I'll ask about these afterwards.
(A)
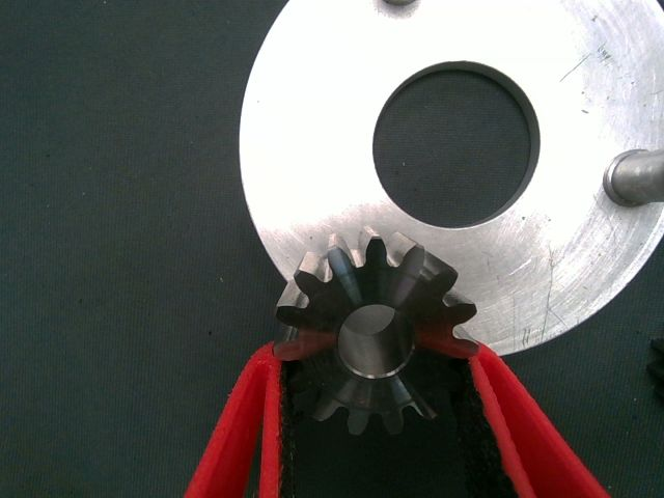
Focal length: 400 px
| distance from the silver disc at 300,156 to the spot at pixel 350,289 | 6.8 cm. |
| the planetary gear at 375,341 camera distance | 9.0 cm. |
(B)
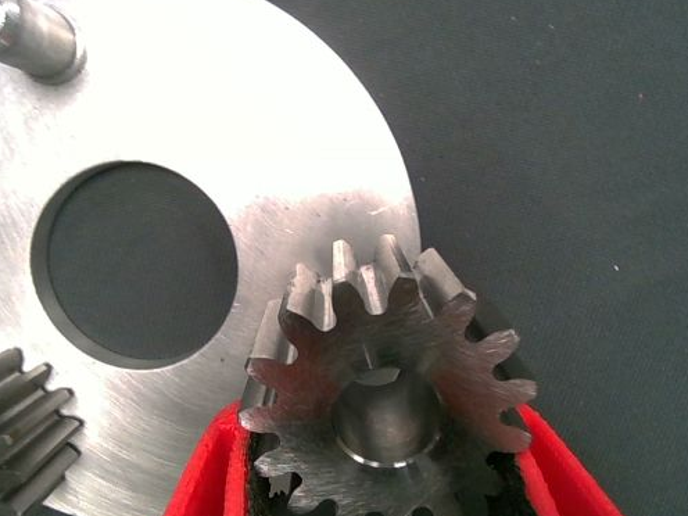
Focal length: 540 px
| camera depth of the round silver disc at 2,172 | 12.4 cm. |
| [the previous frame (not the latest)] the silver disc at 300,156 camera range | 13.2 cm. |
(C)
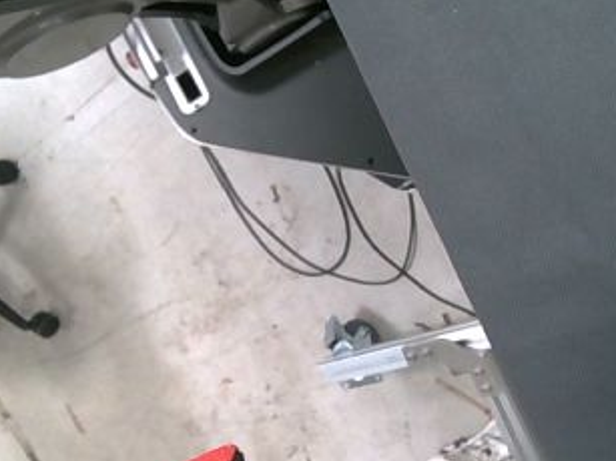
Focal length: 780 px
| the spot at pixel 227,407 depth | 183.1 cm. |
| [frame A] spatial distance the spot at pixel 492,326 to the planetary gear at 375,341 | 6.2 cm. |
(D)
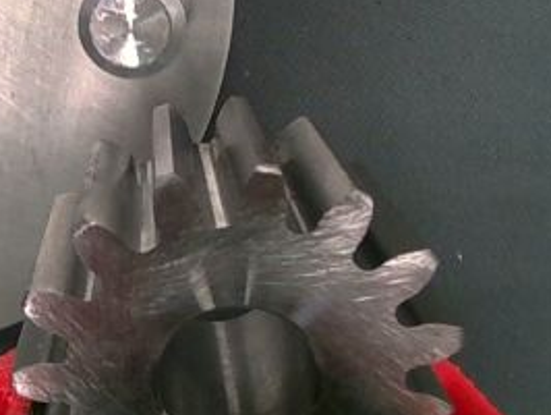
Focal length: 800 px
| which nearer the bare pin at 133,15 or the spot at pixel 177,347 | The spot at pixel 177,347. |
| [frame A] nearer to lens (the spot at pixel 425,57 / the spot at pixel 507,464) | The spot at pixel 507,464. |
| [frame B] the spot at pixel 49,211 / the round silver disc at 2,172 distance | 1.3 cm. |
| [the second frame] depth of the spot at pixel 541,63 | 13.1 cm. |
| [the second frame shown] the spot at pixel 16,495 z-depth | 10.6 cm. |
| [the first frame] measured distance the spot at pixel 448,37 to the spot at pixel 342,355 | 10.4 cm. |
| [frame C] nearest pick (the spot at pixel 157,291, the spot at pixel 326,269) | The spot at pixel 326,269. |
